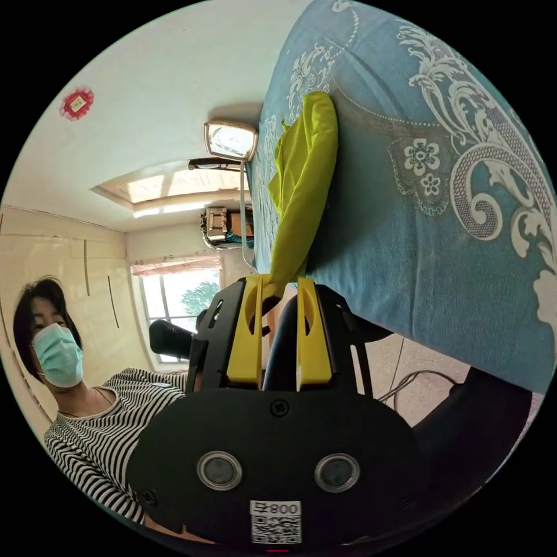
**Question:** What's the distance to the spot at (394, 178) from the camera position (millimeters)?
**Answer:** 152 mm

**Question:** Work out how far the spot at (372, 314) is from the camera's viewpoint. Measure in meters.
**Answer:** 0.224 m

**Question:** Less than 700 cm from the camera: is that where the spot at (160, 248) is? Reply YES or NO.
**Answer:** YES

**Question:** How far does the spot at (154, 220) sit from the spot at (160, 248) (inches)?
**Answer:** 31.5 in

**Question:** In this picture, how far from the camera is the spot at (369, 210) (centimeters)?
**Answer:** 20.7 cm

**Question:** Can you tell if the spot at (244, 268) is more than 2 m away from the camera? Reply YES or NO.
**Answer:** YES

